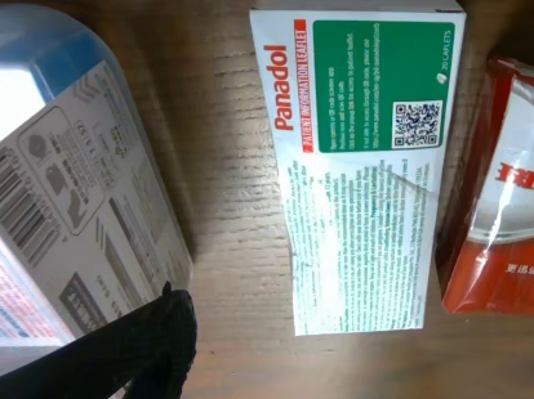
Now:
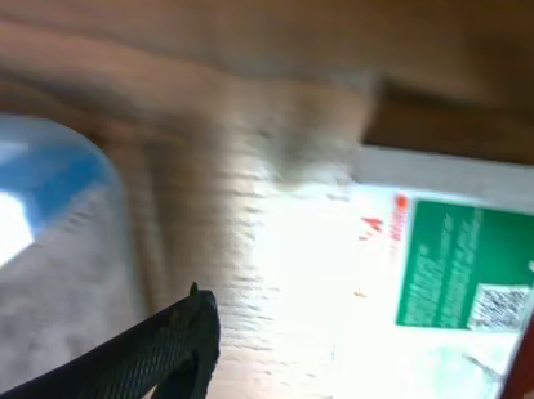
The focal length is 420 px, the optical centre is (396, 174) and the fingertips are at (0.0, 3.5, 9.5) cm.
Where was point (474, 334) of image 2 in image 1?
[396, 152]
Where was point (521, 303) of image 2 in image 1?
[435, 116]
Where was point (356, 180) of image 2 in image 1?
[254, 9]
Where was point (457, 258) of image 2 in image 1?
[365, 77]
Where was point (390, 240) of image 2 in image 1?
[296, 65]
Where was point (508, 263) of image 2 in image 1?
[416, 77]
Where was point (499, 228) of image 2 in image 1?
[400, 41]
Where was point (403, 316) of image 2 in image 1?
[328, 143]
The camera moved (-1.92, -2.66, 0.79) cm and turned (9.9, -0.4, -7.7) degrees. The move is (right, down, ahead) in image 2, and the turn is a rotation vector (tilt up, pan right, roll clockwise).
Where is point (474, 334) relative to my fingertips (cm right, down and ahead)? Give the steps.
Same point in image 1: (396, 152)
Lens distortion: small
Without the rotation = (396, 152) rotated by (-9.9, 0.4, 7.7) degrees = (397, 225)
Disparity in y = 225 - 334 = -109 px
Pixels from centre = 225 - 174 = 51 px
Depth = (focal length * move down - pixels from centre * move ahead) / disparity = (420 * (-2.66) - 51 * 0.79) / (-109) = (-1117.2 - 40.29) / (-109) = -1157.49 / (-109) = 10.6 cm
Right of the camera = (x - centre x) * depth / focal length = (474 - 396) * 10.6 / 420 = 2.0 cm
Down from the camera = (y - centre y) * depth / focal length = (334 - 174) * 10.6 / 420 = 4.0 cm
From the fingertips = (right, down, depth) - fingertips = (2.0, 4.0, 10.6) - (0.0, 3.5, 9.5) = (2.0, 0.5, 1.1) cm
Would closing now pinch that exact spot? maybe
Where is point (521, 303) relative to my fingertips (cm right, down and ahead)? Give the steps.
Same point in image 1: (435, 116)
Lens distortion: small
Without the rotation = (435, 116) rotated by (-9.9, 0.4, 7.7) degrees = (440, 195)
Disparity in y = 195 - 303 = -108 px
Pixels from centre = 195 - 174 = 21 px
Depth = (focal length * move down - pixels from centre * move ahead) / disparity = (420 * (-2.66) - 21 * 0.79) / (-108) = (-1117.2 - 16.59) / (-108) = -1133.79 / (-108) = 10.5 cm
Right of the camera = (x - centre x) * depth / focal length = (521 - 396) * 10.5 / 420 = 3.1 cm
Down from the camera = (y - centre y) * depth / focal length = (303 - 174) * 10.5 / 420 = 3.2 cm
From the fingertips = (right, down, depth) - fingertips = (3.1, 3.2, 10.5) - (0.0, 3.5, 9.5) = (3.1, -0.3, 1.0) cm
Would closing now pinch that exact spot? maybe
